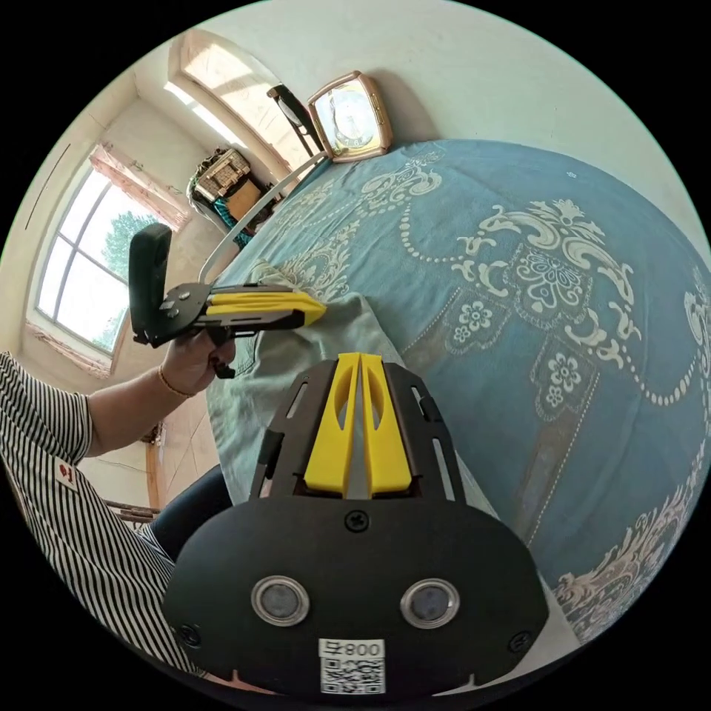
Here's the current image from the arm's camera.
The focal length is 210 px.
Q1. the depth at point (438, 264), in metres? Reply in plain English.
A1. The camera sees point (438, 264) at a depth of 0.256 m.

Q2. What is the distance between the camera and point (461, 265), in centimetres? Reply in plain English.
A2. The distance between the lens and point (461, 265) is 23.7 cm.

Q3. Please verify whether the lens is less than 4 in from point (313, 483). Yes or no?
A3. yes

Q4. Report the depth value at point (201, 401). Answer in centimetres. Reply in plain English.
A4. The camera sees point (201, 401) at a depth of 167.6 cm.

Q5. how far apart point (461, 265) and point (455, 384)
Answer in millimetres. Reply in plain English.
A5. Measured point to point, point (461, 265) and point (455, 384) are 159 mm apart.

